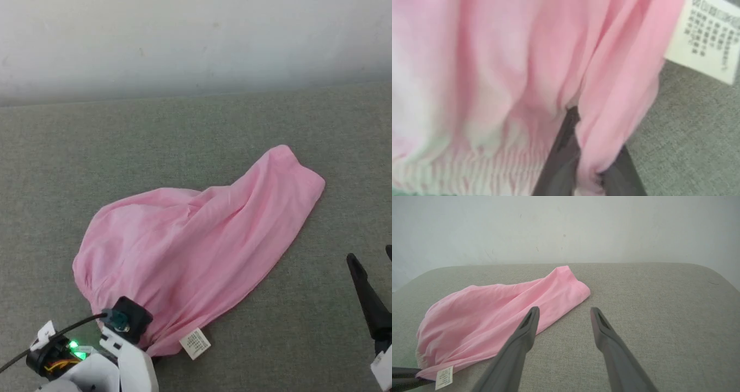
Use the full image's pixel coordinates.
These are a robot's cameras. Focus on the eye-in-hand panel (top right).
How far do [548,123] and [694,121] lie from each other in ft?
0.20

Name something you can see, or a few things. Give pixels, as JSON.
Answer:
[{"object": "gathered waistband", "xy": [478, 175]}, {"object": "label", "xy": [709, 35]}]

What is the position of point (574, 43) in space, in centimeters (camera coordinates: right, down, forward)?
(0.3, -1.9, 8.7)

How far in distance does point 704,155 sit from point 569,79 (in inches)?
2.59

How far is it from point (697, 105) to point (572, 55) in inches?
2.22

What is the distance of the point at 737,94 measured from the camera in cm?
9.9

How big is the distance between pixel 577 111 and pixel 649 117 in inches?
1.18

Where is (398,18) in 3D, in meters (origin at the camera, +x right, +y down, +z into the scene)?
(-0.052, -0.025, 0.082)

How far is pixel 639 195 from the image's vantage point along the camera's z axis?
0.207ft

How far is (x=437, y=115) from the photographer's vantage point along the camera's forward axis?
86 mm

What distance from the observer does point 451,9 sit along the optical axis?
0.08 m

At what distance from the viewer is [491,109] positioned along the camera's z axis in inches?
3.56

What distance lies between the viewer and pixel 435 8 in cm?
8.3

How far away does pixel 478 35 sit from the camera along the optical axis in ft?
0.28

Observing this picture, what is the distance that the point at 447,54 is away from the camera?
0.09 metres
